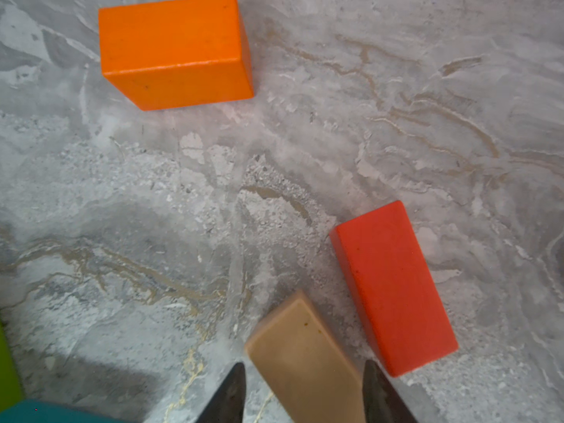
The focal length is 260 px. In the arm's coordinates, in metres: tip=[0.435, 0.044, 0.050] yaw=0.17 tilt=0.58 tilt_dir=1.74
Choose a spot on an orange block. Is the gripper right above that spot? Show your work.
Orange block: pixel (175, 47)
Spot straight below the gripper: (308, 365)
Offset right in the image ≈ -0.059 m
Offset up in the image ≈ 0.125 m
Image right, in the arm's axes = (cos(yaw), sin(yaw)) = (cos(0.17), sin(0.17)) = (0.986, 0.169)
Image up, in the arm's axes = (-sin(yaw), cos(yaw)) = (-0.169, 0.986)
Move = offset right × image right + offset up × image up = -0.059 × (0.986, 0.169) + 0.125 × (-0.169, 0.986) = (-0.079, 0.113) m
Target = tip + move = (0.435, 0.044) + (-0.079, 0.113) = (0.356, 0.157) m
Length of the move = √((-0.079)² + 0.113²) = 0.138 m
Lined up (within 0.02 m)? 0.138 ≥ 0.02, so no
